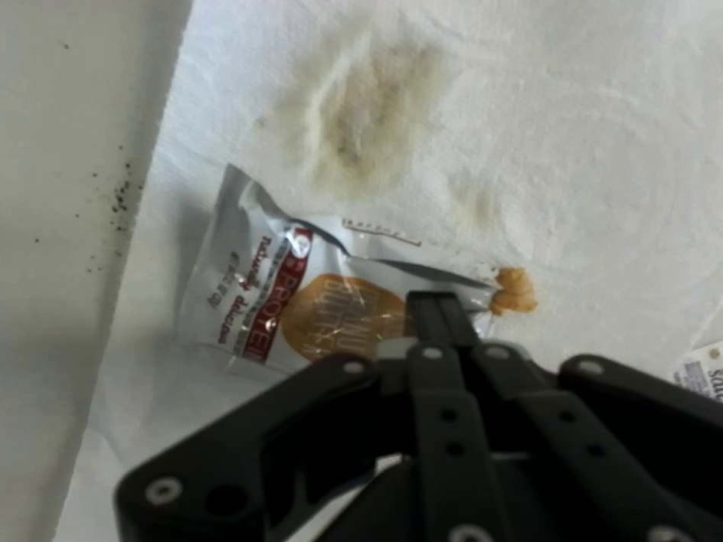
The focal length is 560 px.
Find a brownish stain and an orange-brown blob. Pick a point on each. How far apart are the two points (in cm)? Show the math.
Brownish stain: at (374, 106), depth ≈ 16.7 cm
Orange-brown blob: at (515, 290), depth ≈ 17.8 cm
Offset across the image ≈ 7.1 cm
Depth offset = 17.8 − 16.7 = 1.1 cm
Total distance = √(offset across the image² + depth offset²) = √(7.1² + 1.1²) = 7.2 cm
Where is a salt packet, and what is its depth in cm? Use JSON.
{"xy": [718, 376], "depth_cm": 18.7}
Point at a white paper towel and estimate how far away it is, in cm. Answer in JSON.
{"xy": [607, 145], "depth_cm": 16.7}
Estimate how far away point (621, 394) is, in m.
0.112
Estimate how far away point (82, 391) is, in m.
0.203
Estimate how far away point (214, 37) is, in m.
0.164
